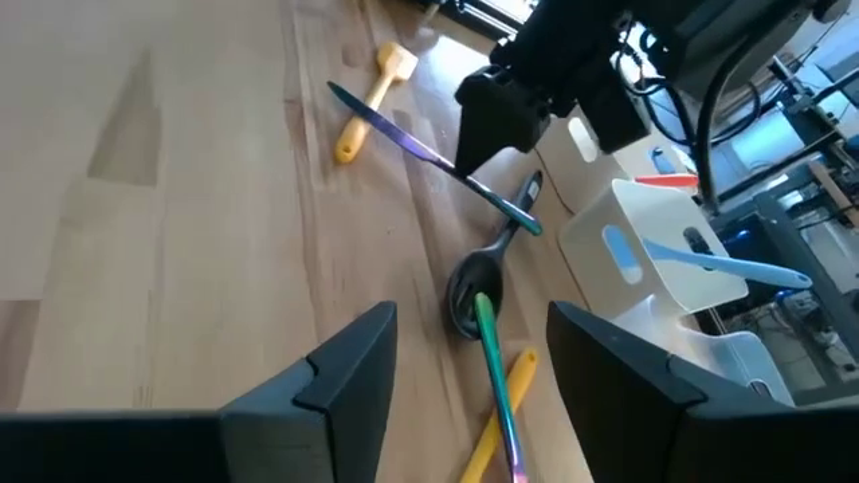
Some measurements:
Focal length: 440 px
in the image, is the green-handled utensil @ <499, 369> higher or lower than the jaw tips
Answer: In the image, the green-handled utensil @ <499, 369> appears lower than the jaw tips.
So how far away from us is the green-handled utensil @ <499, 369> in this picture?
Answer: 30.2 cm, roughly.
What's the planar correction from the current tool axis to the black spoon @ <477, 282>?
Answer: Go 1.9 cm to the right and 9.0 cm down.
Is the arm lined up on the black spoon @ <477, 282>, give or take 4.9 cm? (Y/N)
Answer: N
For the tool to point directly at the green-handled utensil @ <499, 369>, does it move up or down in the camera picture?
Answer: Nudge it down.
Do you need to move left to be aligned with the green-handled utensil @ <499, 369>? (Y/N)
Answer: N
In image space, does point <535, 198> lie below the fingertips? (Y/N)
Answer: N.
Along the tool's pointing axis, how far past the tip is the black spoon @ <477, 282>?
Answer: Around 20.3 cm to go.
